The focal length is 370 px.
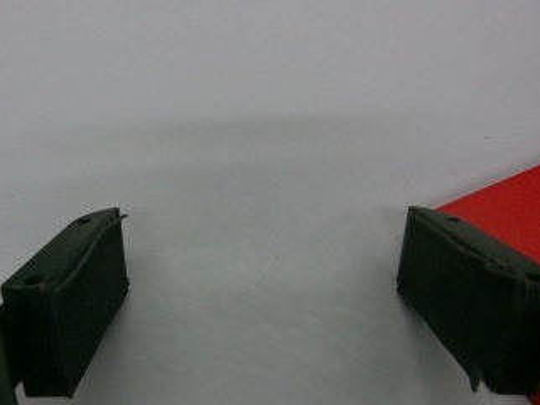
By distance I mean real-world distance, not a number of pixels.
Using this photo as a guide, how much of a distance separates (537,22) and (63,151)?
0.208 m

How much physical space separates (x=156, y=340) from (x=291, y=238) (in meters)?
0.047

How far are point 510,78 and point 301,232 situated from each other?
11.2 cm

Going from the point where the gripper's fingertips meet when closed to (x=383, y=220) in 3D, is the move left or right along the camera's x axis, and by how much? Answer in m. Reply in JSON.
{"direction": "right", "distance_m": 0.036}

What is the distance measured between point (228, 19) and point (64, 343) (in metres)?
0.149

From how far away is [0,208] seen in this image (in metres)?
0.106

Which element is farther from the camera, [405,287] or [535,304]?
[405,287]

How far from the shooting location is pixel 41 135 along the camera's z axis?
12.1cm

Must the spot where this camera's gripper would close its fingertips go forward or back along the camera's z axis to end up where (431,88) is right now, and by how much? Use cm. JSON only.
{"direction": "forward", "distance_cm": 3.4}

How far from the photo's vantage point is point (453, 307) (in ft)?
0.245

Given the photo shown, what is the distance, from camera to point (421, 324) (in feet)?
0.330

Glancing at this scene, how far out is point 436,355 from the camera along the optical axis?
3.82 inches

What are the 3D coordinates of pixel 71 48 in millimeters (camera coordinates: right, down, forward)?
(-83, -65, 146)

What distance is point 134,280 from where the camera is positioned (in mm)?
99

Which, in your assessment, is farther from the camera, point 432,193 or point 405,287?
point 432,193

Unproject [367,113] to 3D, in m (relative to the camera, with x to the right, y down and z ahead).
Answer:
(0.035, -0.033, 0.138)

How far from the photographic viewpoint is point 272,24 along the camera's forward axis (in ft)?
0.532

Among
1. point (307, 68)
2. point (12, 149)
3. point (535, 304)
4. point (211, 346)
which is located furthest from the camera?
point (307, 68)

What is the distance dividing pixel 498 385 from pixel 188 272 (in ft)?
0.237

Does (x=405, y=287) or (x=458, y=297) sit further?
(x=405, y=287)

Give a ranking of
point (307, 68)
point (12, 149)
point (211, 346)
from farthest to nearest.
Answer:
point (307, 68) > point (12, 149) > point (211, 346)

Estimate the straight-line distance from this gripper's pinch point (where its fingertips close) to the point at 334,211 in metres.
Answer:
0.022

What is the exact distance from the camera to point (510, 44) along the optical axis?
0.166 m

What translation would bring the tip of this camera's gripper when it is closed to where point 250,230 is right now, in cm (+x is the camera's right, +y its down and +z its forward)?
(-0.4, 0.1, -0.4)

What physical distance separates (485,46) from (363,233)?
0.366 feet

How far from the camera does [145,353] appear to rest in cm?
9.0

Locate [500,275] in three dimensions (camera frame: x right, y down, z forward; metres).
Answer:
(0.038, 0.012, 0.064)
